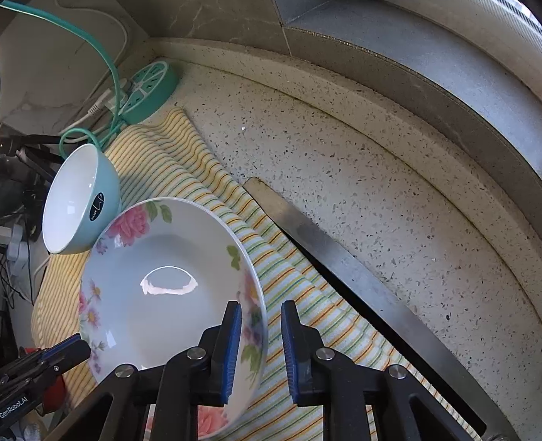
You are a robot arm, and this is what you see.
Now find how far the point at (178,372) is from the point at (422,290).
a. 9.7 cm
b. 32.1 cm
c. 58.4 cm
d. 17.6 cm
d
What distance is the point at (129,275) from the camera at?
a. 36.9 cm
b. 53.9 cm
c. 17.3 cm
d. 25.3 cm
c
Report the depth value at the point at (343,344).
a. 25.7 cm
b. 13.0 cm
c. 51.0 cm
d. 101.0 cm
b
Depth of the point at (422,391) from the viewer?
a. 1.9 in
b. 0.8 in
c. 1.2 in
a
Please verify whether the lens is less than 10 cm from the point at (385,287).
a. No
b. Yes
a
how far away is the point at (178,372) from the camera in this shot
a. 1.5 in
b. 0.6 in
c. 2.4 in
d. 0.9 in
c
